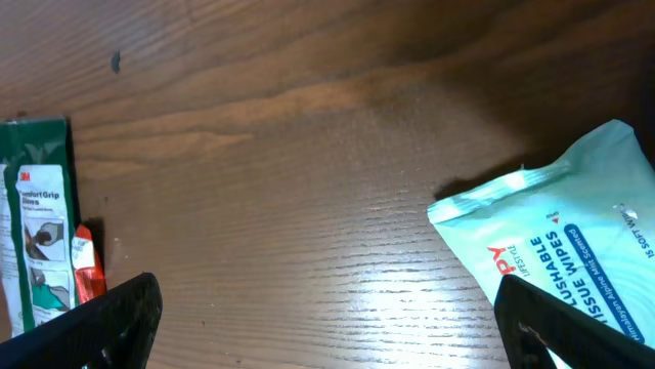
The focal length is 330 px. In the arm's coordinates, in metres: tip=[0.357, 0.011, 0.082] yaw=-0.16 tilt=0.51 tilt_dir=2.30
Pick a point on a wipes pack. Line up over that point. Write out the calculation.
Wipes pack: at (551, 226)
Going straight down, the gripper lands at: (395, 229)
Offset right in the picture ≈ 0.067 m
Offset up in the picture ≈ 0.013 m
Picture right, in the arm's axes = (cos(yaw), sin(yaw)) = (cos(-0.16), sin(-0.16)) = (0.987, -0.159)
Picture up, in the arm's axes = (-sin(yaw), cos(yaw)) = (0.159, 0.987)
Move = offset right × picture right + offset up × picture up = 0.067 × (0.987, -0.159) + 0.013 × (0.159, 0.987) = (0.068, 0.002) m
Target = tip + move = (0.357, 0.011) + (0.068, 0.002) = (0.425, 0.013) m
Distance to move = √(0.068² + 0.002²) = 0.068 m
Already lined up (within 0.02 m)? 0.068 ≥ 0.02, so no
